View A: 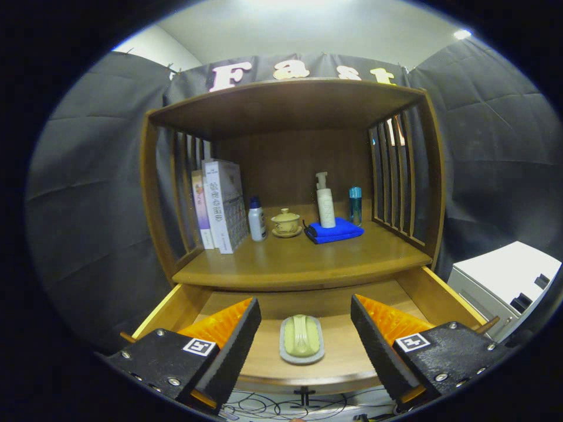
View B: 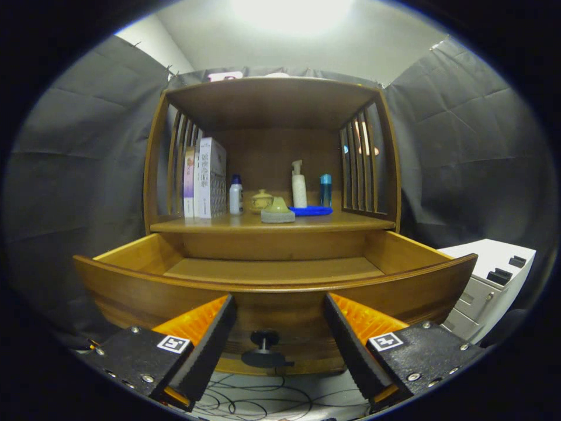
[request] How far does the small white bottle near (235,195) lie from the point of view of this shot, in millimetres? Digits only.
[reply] 551
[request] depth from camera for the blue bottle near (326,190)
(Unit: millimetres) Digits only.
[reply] 598
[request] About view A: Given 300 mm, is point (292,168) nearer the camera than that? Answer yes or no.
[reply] No.
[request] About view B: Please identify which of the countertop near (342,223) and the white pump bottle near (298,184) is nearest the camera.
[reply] countertop
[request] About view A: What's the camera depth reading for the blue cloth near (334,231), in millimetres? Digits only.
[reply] 479
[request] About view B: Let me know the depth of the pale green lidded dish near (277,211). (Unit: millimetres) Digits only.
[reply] 397
